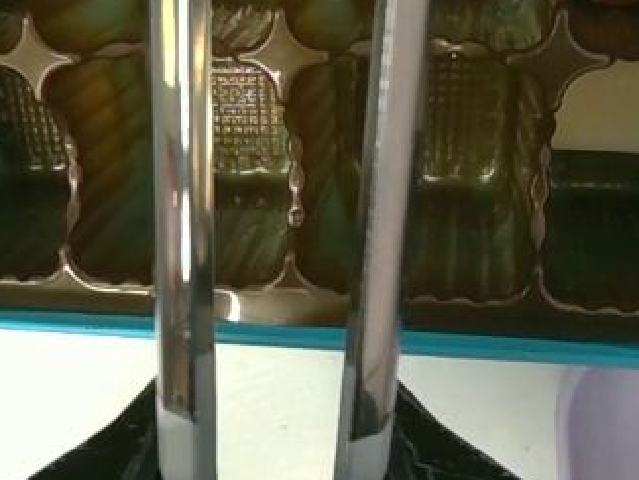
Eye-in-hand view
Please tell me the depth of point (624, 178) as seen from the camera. 0.17 metres
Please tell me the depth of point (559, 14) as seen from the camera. 0.14 metres
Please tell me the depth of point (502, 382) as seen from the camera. 0.21 metres
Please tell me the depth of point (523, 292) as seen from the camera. 0.15 metres
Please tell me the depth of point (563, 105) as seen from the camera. 0.15 metres
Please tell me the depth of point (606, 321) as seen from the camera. 0.14 metres
